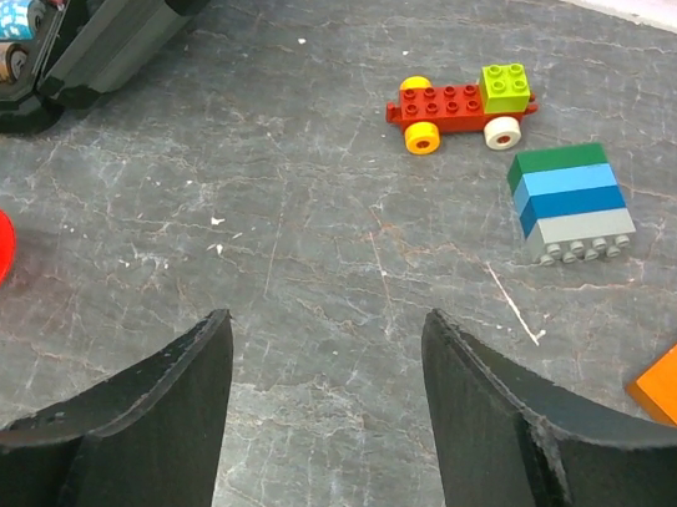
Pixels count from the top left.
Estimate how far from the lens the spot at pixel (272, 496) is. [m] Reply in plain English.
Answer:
From where the picture was taken, the spot at pixel (272, 496) is about 0.334 m away.
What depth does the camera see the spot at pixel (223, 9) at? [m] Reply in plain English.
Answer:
The depth at the spot at pixel (223, 9) is 0.534 m.
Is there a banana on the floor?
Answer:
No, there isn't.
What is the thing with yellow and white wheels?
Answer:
A toy brick car
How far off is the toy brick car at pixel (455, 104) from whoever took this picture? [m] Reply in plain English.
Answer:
From where the picture was taken, the toy brick car at pixel (455, 104) is about 0.425 m away.
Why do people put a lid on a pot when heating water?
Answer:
A lid keeps the heat in, so the water boils sooner.
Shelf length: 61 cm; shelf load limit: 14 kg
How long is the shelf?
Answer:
The shelf is 61 cm long.
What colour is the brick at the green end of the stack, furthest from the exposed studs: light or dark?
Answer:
It is a dark green.
